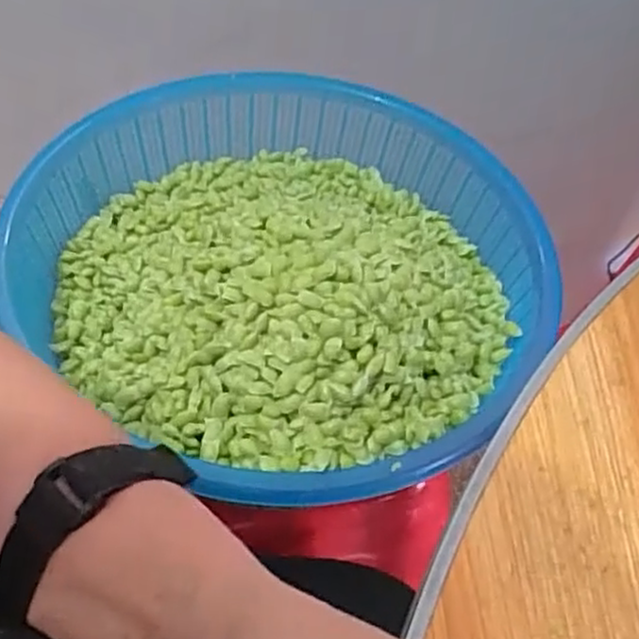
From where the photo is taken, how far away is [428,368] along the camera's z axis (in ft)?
1.646

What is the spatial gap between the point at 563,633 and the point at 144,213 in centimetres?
47.7

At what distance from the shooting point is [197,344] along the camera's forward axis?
0.487 meters

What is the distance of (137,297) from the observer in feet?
1.814

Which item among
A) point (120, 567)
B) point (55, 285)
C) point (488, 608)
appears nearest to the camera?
point (120, 567)

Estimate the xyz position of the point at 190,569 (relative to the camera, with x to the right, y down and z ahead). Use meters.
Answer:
(-0.039, 0.076, 0.216)

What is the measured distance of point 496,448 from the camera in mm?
315

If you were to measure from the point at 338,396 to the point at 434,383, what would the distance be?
0.081 metres

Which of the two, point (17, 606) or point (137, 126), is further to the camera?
point (137, 126)

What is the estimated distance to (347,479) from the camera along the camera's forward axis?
43.6 cm

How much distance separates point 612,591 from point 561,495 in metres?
0.041

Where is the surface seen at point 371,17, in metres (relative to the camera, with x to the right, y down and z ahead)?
(0.075, -0.453, 1.146)

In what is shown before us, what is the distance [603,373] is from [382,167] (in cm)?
40.1

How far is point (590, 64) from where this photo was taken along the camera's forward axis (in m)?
1.218

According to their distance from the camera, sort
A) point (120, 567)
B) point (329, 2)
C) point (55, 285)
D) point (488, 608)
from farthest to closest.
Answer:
1. point (329, 2)
2. point (55, 285)
3. point (488, 608)
4. point (120, 567)

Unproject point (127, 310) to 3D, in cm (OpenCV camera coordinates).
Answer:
(-14.7, -0.7, 55.4)

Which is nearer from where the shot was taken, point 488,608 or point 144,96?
point 488,608

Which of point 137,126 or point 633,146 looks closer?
point 137,126

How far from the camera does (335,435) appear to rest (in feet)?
1.489

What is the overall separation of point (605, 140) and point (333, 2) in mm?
556

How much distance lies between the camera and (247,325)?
47.6cm

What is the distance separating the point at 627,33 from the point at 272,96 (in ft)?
2.390

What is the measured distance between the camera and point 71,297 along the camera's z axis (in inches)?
22.72
